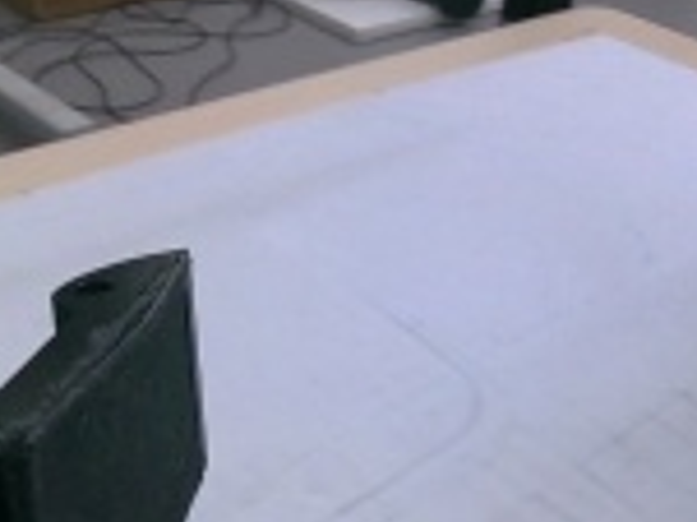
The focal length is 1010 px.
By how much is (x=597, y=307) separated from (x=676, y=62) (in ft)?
0.990

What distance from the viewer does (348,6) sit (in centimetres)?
248.8

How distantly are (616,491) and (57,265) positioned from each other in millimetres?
232

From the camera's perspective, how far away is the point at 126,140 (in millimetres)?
518

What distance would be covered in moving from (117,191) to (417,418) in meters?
0.193

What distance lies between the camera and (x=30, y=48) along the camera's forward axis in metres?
2.267

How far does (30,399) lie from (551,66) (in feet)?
1.891

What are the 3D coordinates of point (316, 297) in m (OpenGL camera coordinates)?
(-0.011, -0.014, -0.395)

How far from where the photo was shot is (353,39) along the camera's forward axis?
93.99 inches

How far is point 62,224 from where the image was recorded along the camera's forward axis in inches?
17.08

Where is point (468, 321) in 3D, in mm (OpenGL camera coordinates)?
(47, -23, -384)

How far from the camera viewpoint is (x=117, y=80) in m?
2.151

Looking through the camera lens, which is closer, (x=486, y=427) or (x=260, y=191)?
(x=486, y=427)

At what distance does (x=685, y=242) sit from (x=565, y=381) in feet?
0.411

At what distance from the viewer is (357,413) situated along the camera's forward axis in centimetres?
33.9

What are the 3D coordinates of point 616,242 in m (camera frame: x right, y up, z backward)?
(0.120, 0.008, -0.440)

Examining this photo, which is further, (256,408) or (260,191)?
(260,191)

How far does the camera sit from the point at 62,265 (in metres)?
0.407

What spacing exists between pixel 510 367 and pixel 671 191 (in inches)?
6.78

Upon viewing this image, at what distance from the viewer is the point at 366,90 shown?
1.951 ft
